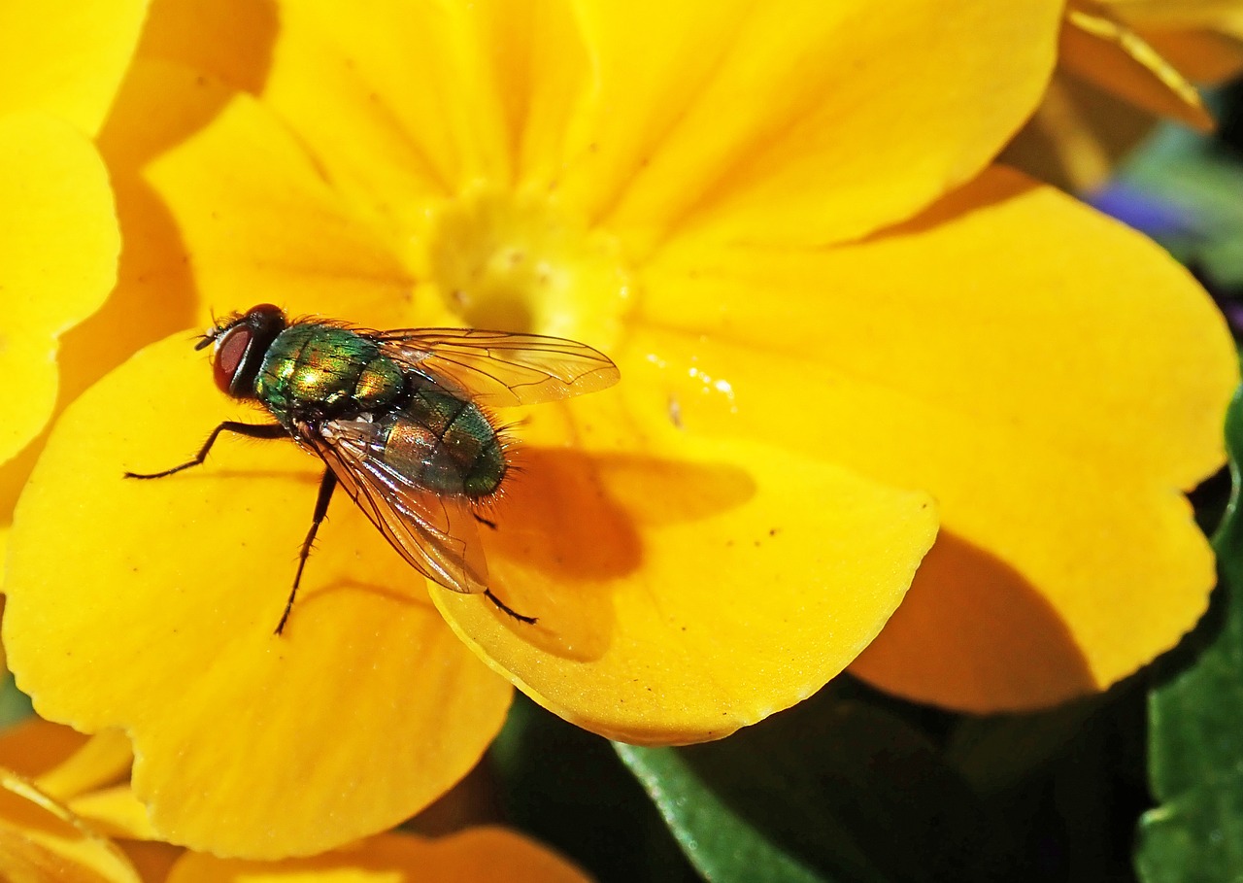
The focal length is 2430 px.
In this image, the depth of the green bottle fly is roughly 7 cm.
